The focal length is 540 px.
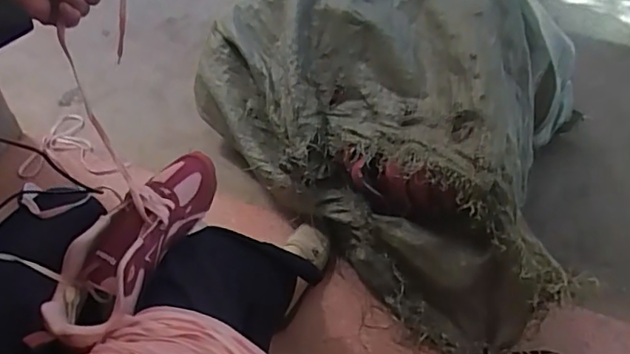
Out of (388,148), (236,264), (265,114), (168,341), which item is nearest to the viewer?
(168,341)

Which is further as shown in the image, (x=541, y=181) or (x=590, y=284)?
(x=541, y=181)

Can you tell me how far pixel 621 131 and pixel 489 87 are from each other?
836 millimetres

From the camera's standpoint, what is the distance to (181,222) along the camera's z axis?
0.649m

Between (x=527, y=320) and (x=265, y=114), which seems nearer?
(x=527, y=320)

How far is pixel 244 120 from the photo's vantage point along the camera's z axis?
1193mm

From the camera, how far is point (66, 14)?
2.052 feet

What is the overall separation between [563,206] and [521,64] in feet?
2.037

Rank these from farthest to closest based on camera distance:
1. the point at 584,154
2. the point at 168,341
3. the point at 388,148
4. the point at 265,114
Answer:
the point at 584,154
the point at 265,114
the point at 388,148
the point at 168,341

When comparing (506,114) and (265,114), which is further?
(265,114)

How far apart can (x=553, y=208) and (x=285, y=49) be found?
827 millimetres

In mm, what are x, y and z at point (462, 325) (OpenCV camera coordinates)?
(261, 263, 962)

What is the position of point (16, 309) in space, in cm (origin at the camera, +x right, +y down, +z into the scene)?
(-30.1, 13.3, 54.0)

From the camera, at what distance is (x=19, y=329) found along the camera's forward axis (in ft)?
1.726

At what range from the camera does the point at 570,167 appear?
1.466 meters

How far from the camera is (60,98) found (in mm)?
1724

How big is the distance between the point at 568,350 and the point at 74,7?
992 mm

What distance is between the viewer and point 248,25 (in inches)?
53.01

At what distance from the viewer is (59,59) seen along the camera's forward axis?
178.1cm

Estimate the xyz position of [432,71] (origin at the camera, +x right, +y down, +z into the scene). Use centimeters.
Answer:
(22.6, -20.4, 104.3)

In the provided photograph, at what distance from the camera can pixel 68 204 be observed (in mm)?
627

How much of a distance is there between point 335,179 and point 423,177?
201 millimetres

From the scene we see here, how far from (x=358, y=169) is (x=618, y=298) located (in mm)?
600
